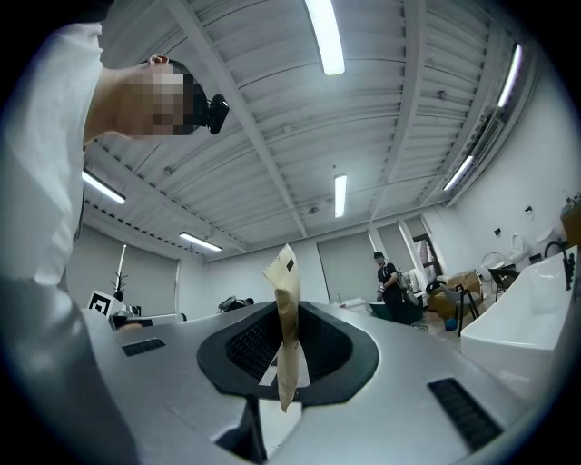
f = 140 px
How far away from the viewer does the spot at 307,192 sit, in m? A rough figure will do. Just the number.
2.46
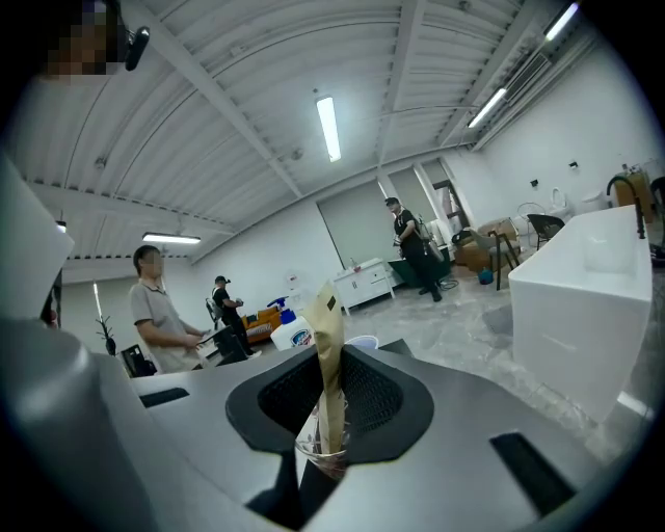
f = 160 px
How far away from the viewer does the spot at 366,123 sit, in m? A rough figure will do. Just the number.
1.94
